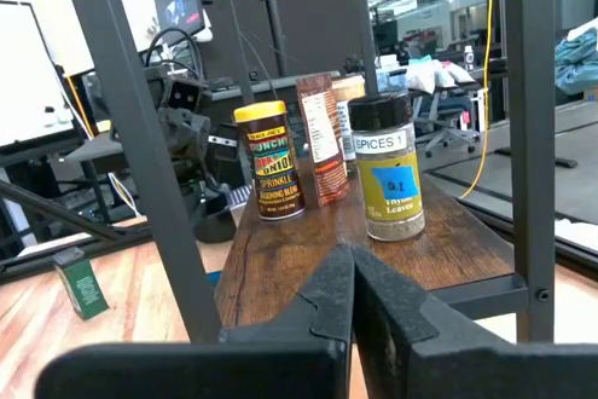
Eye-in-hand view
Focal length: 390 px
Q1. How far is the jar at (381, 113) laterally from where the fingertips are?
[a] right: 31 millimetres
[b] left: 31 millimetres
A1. a

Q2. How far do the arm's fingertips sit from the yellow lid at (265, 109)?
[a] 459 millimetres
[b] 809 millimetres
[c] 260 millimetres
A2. c

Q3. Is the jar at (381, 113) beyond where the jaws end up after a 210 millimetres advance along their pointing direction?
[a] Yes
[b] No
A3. b

